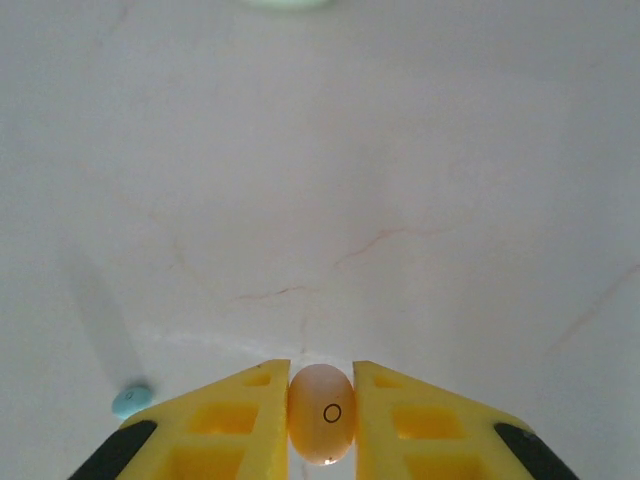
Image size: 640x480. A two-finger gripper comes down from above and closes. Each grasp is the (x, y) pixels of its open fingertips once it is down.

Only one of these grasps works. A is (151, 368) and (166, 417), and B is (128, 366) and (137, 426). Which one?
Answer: B

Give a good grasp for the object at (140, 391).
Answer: [[122, 370], [147, 420]]

